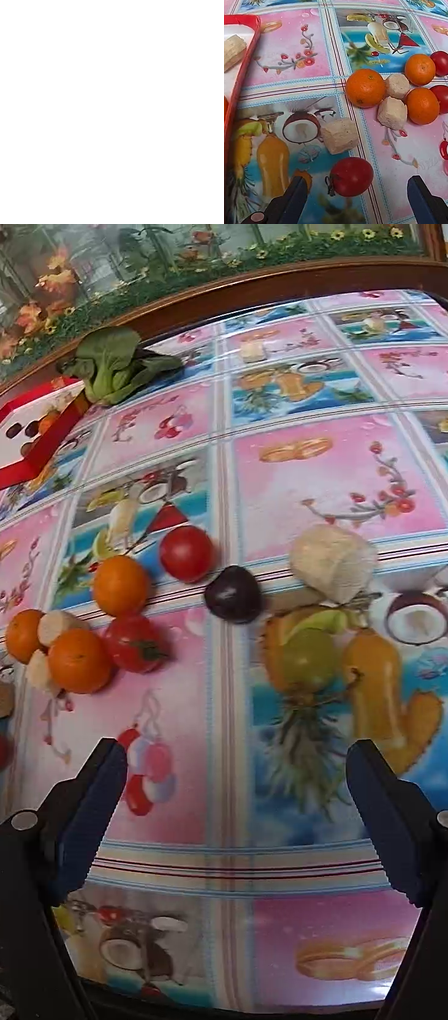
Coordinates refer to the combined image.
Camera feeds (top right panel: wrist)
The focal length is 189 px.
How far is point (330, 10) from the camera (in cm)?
22.9
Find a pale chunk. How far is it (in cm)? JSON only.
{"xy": [227, 52], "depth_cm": 14.5}
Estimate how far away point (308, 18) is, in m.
0.214
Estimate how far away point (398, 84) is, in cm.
16.8
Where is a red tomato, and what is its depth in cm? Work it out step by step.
Pixel: (351, 176)
Edges: (328, 179), (373, 175)
Size in pixels = √((373 - 328)² + (179 - 175)²) = 45 px
Real size ≈ 3.3 cm
Distance from the camera = focal length · real size / size in pixels = 189 · 3.3 / 45 = 13.9 cm
